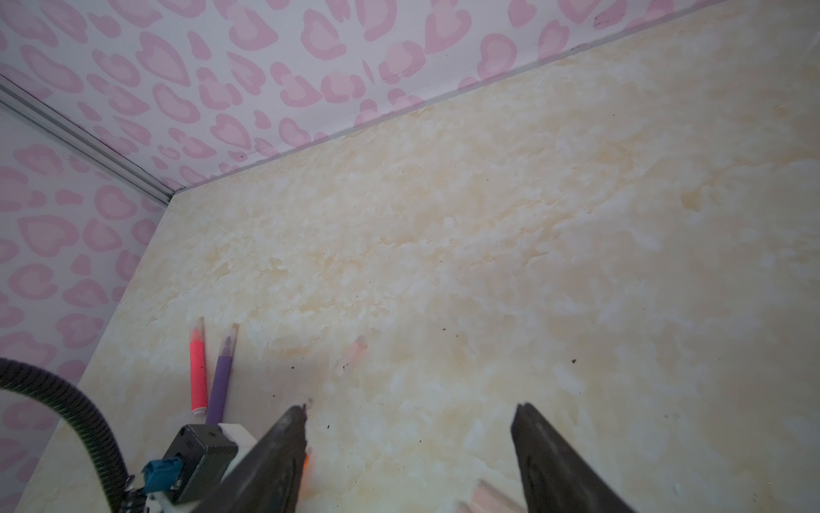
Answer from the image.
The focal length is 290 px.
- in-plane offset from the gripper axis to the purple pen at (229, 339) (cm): left: 23.7, down: 17.9
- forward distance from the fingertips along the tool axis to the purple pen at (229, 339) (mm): 240
